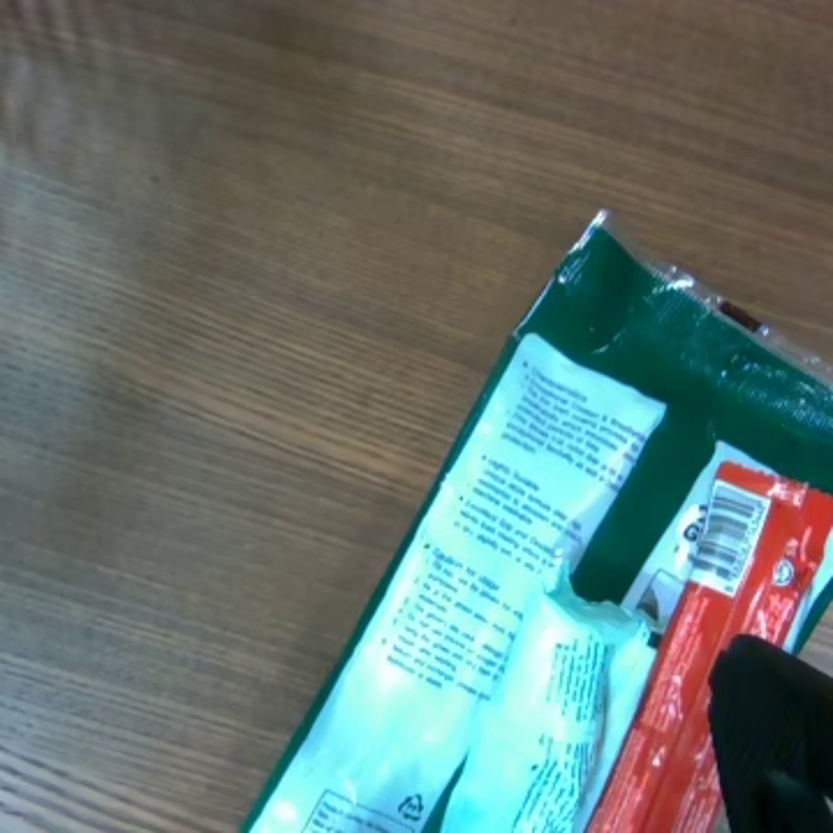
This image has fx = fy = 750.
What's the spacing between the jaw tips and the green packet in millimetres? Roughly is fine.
Approx. 189 millimetres
